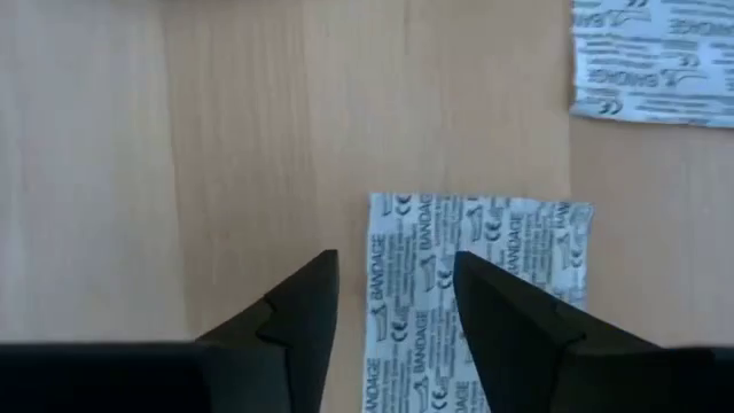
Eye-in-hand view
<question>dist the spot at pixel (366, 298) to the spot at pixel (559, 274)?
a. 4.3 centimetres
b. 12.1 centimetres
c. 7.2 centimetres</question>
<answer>c</answer>
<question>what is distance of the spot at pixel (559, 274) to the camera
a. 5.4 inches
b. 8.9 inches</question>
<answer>a</answer>
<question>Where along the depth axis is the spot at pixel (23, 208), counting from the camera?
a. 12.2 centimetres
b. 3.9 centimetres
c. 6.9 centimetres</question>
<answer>a</answer>
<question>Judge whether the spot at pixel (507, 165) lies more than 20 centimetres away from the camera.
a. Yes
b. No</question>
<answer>b</answer>
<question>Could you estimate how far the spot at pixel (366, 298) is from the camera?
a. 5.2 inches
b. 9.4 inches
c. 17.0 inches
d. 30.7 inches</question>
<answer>a</answer>
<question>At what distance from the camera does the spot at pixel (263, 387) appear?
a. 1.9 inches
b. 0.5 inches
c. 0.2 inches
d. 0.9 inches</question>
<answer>a</answer>
